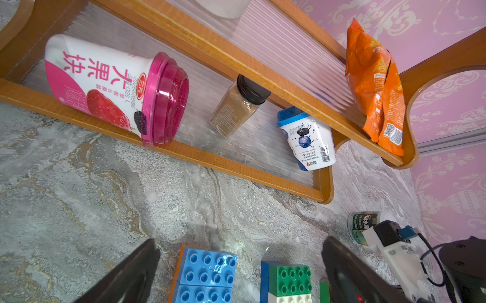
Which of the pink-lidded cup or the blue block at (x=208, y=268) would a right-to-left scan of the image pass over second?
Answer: the pink-lidded cup
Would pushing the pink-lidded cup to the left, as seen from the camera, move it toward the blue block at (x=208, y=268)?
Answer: no
